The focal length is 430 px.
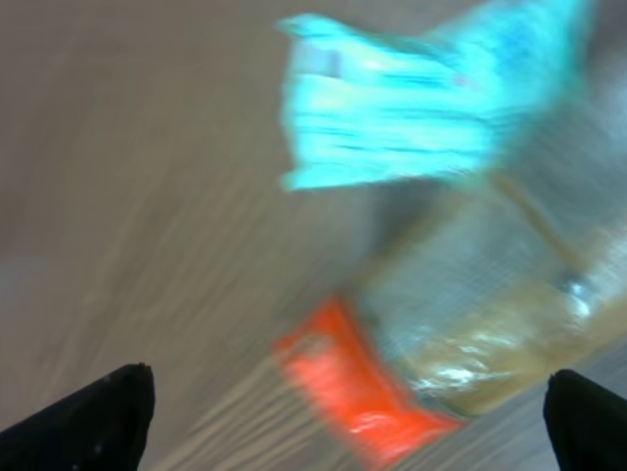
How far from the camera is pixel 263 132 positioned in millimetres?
232

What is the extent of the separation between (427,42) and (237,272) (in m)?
0.161

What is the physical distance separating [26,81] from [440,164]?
27.9cm

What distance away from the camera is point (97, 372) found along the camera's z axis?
324 mm

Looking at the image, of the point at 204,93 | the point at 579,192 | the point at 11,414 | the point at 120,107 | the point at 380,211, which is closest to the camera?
the point at 579,192

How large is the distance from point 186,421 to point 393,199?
211mm

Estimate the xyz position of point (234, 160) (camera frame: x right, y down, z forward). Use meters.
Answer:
(-0.044, -0.042, 0.243)

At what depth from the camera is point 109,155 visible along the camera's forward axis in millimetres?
280

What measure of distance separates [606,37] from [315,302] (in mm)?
184

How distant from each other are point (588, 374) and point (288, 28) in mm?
224

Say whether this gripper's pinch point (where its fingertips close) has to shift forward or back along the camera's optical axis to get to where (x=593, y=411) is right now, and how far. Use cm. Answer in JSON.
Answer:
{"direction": "back", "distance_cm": 2.3}

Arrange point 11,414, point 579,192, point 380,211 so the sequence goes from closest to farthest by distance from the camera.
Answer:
point 579,192, point 380,211, point 11,414

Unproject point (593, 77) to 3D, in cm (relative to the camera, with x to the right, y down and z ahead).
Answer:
(11.5, -6.5, 16.4)

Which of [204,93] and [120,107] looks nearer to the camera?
[204,93]

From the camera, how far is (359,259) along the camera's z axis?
0.222 meters

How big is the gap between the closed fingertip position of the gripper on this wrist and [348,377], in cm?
10.7

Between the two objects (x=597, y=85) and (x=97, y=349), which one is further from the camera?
(x=97, y=349)

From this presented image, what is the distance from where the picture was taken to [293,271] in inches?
9.46

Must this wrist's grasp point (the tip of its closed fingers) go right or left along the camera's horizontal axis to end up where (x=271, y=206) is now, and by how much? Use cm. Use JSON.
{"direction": "left", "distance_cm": 3.1}

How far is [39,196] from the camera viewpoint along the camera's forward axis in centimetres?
31.3

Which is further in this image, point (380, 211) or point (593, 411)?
point (380, 211)

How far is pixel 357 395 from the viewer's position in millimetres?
193

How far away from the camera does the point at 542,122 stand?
16.6 cm

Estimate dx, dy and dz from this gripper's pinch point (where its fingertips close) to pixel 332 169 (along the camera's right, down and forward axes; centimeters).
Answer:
(0.2, -6.8, 12.0)

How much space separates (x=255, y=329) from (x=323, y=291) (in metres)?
0.053

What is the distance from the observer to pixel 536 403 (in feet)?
0.655

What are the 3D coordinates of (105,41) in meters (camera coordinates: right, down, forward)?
(-0.124, -0.117, 0.264)
